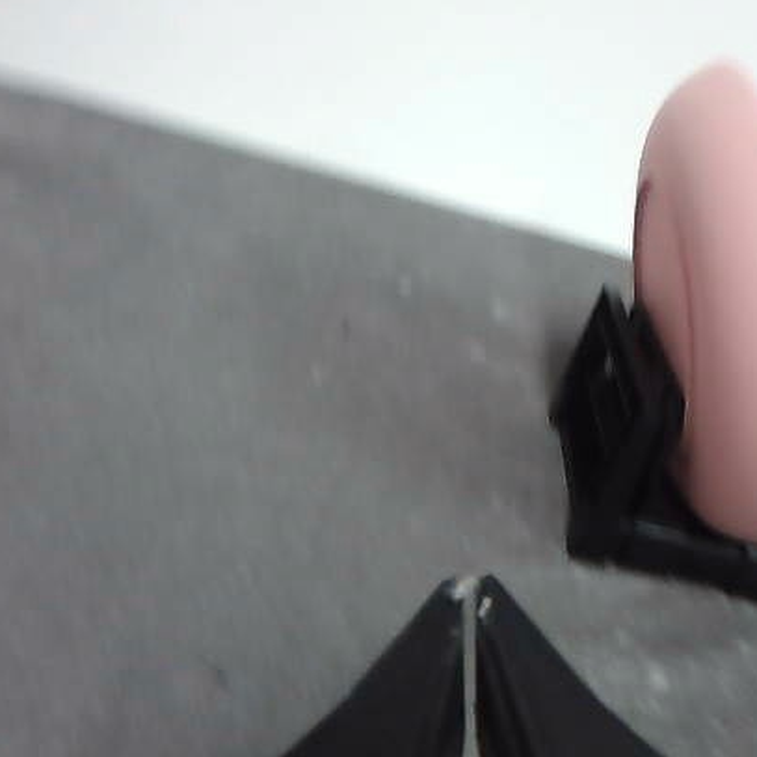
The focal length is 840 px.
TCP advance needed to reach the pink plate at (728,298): 16.5 cm
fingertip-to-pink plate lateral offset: 8.3 cm right
